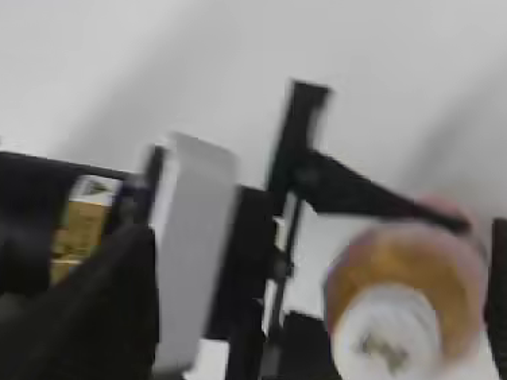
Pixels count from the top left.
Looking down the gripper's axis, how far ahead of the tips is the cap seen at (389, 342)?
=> 5.4 cm forward.
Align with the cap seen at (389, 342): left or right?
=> Right for the cap seen at (389, 342).
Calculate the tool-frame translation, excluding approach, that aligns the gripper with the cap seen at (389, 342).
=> You'd move 2.0 cm right and 6.5 cm down.
